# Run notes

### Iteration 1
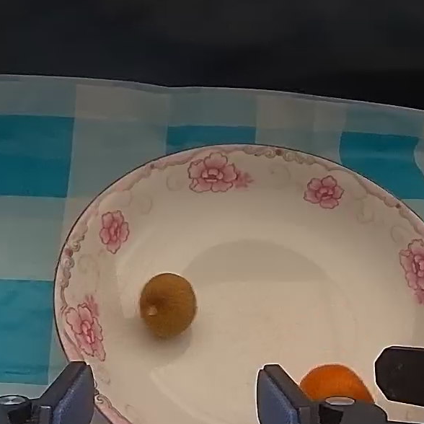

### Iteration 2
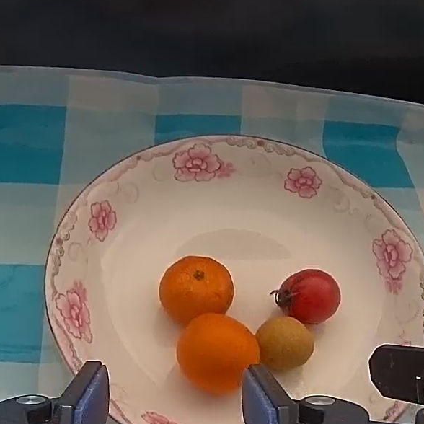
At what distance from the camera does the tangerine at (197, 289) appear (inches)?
9.4 in.
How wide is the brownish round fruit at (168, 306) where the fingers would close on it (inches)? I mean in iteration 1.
1.0 in.
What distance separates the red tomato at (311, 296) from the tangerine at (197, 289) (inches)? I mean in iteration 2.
2.1 in.
